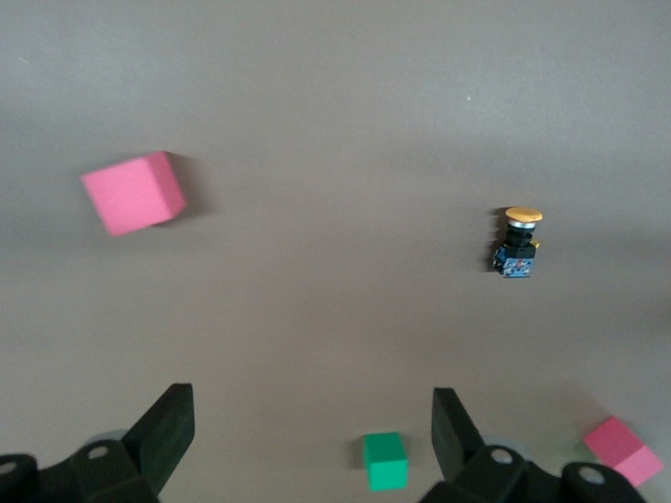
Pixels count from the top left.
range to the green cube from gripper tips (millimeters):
418
